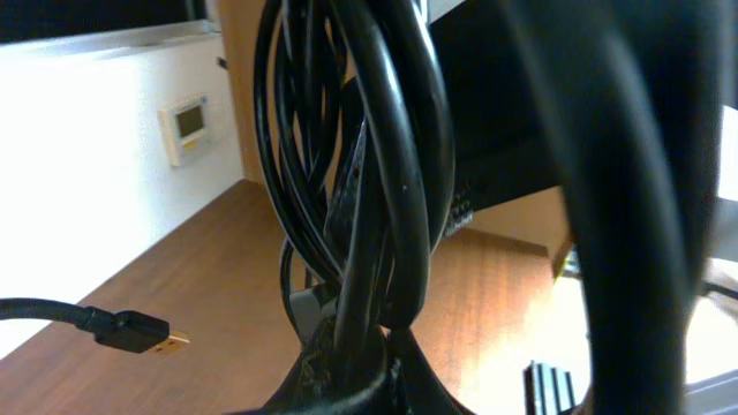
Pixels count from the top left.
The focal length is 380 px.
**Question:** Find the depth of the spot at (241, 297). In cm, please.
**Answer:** From the viewpoint of this photo, the spot at (241, 297) is 67.1 cm away.

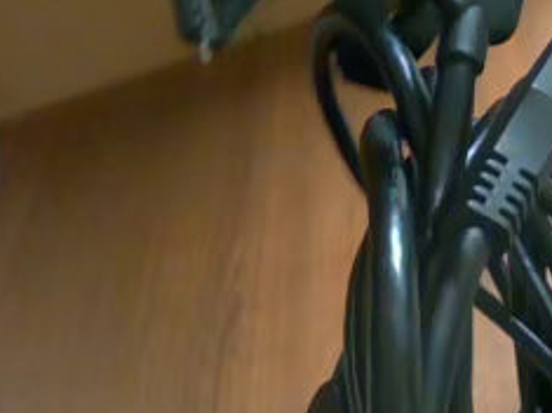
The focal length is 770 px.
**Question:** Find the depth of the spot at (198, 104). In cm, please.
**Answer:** From the viewpoint of this photo, the spot at (198, 104) is 91.8 cm away.

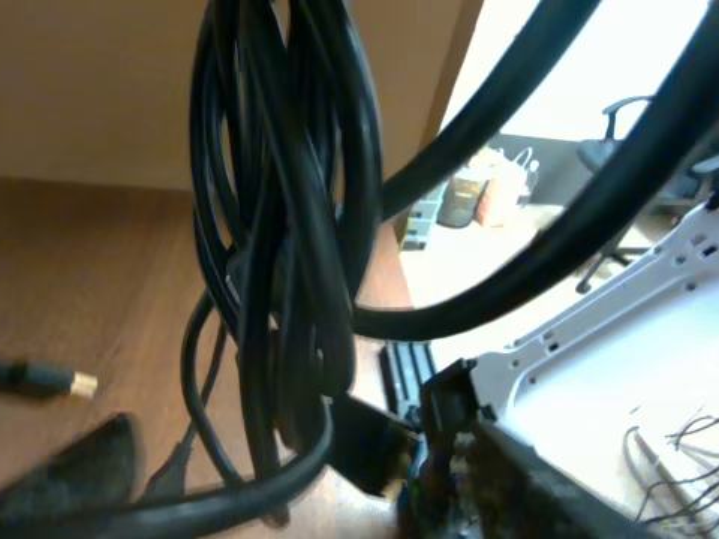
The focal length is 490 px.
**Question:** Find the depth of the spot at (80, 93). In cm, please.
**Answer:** From the viewpoint of this photo, the spot at (80, 93) is 72.7 cm away.

